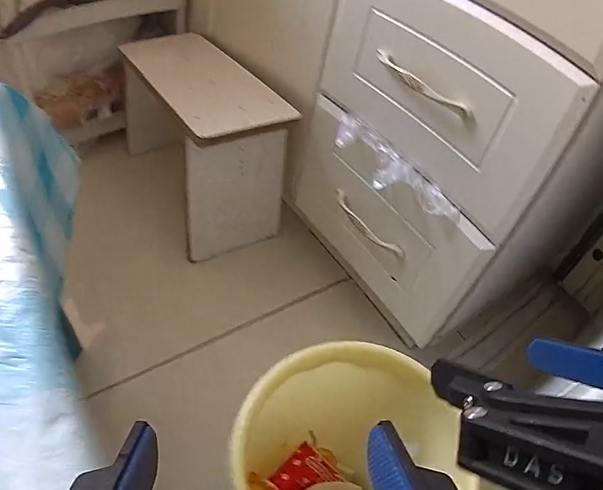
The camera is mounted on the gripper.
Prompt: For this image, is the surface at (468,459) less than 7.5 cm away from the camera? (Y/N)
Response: N.

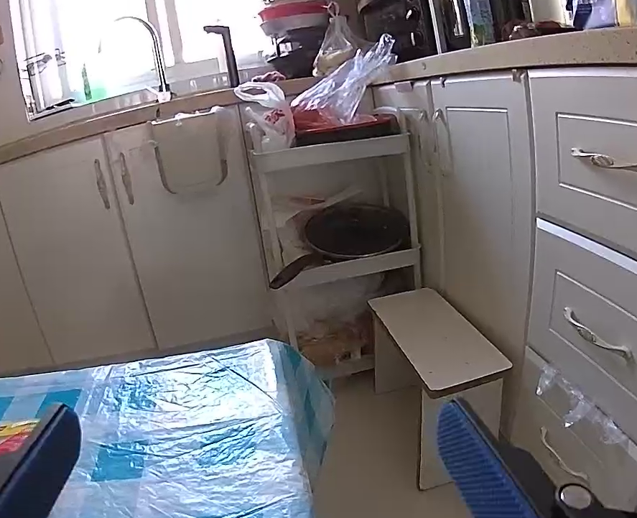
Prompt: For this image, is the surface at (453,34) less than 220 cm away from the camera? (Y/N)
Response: Y.

